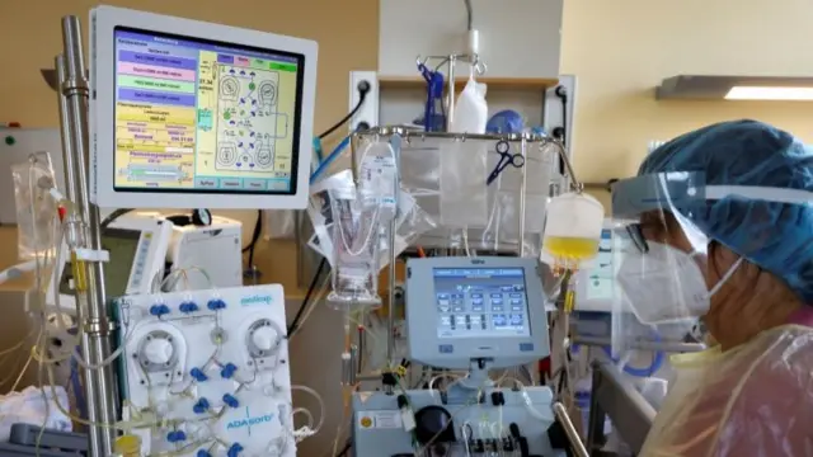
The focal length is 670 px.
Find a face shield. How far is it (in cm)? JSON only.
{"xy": [658, 259], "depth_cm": 95.4}
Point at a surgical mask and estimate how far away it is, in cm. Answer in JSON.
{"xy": [667, 284], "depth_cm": 94.7}
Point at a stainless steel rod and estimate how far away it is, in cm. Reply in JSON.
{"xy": [450, 94], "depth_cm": 119.6}
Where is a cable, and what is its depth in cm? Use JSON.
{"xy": [306, 298], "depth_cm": 158.9}
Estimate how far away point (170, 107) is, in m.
0.845
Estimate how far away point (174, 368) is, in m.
0.930
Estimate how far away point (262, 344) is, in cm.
95.8
